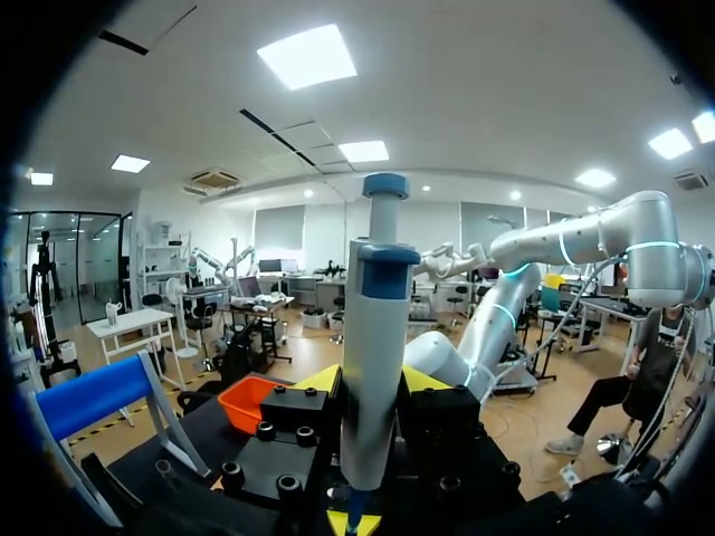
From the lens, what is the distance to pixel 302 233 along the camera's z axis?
18.057ft

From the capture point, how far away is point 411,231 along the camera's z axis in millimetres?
4998

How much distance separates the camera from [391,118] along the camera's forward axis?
202.4 centimetres

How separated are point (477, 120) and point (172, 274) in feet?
17.86

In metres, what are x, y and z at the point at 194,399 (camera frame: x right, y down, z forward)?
(-0.824, 0.570, 0.795)

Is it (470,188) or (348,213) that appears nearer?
(470,188)

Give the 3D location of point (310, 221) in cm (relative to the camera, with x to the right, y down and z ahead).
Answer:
(-139.5, -139.2, 546.0)

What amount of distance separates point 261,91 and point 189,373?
9.344 ft

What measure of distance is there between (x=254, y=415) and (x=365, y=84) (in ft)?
7.20

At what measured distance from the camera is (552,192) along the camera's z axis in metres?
3.11

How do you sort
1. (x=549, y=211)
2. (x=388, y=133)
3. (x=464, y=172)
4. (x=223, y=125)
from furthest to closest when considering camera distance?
(x=549, y=211), (x=464, y=172), (x=388, y=133), (x=223, y=125)

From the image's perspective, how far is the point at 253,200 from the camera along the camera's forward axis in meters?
4.70

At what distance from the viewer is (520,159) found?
2.43m

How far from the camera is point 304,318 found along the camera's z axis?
3.84 metres

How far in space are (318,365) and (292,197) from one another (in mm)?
3677

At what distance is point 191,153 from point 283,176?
69.19 inches

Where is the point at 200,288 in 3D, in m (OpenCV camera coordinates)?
(-2.437, 0.132, 2.825)

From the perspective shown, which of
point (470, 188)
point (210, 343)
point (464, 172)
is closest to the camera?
point (210, 343)

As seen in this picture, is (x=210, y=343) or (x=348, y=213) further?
(x=348, y=213)

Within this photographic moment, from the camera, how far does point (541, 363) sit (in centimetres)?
216.6

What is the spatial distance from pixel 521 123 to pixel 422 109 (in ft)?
3.41

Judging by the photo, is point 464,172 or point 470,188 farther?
point 470,188

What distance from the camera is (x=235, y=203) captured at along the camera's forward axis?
187.50 inches
